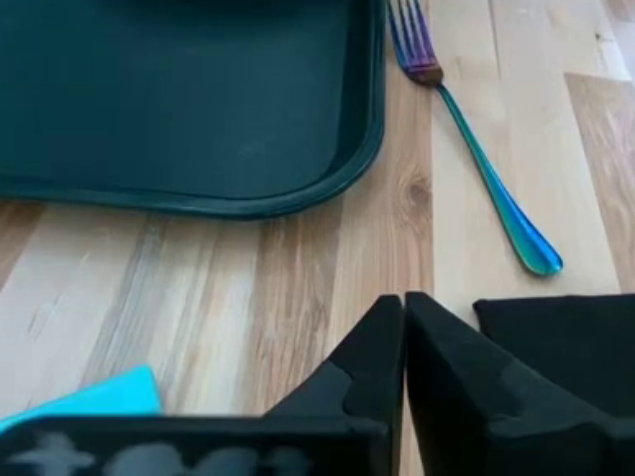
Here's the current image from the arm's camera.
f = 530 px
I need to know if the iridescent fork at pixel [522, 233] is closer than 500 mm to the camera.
yes
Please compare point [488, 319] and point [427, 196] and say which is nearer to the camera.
point [488, 319]
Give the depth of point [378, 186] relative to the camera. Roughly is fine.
260 mm
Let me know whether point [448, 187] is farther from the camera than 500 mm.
no
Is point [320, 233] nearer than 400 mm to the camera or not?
yes
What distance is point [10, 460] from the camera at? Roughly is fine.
36 mm
